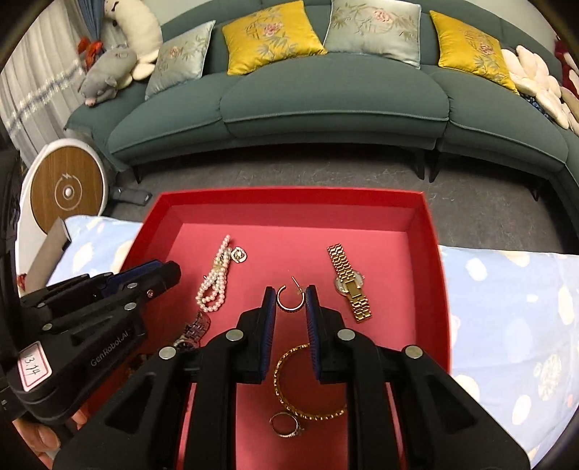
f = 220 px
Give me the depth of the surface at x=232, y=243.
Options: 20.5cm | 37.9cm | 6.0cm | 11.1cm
20.5cm
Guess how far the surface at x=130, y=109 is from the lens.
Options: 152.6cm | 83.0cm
83.0cm
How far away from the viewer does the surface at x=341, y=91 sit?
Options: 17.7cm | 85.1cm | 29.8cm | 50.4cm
50.4cm
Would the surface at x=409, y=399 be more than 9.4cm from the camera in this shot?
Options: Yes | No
No
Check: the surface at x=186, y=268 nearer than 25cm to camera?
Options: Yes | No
Yes
